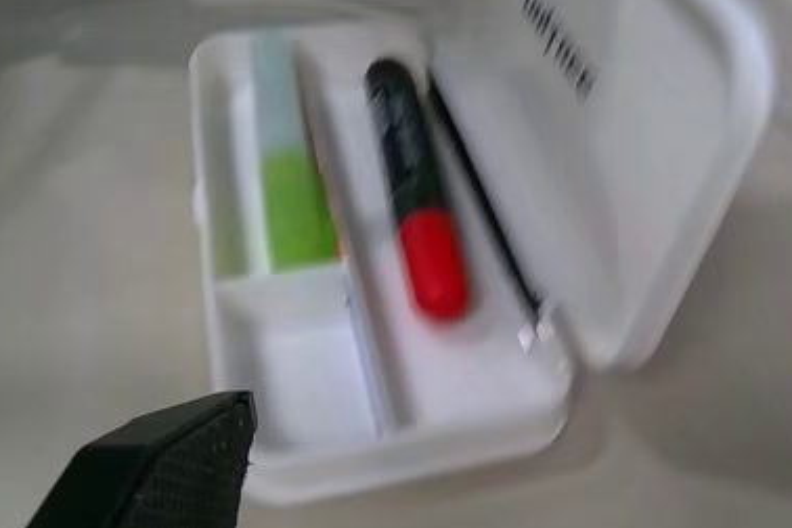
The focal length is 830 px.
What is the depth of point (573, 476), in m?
0.203
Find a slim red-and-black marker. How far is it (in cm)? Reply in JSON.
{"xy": [411, 198], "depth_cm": 25.0}
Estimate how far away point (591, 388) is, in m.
0.222
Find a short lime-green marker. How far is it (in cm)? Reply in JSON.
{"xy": [290, 185], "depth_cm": 24.8}
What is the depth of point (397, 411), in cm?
21.8
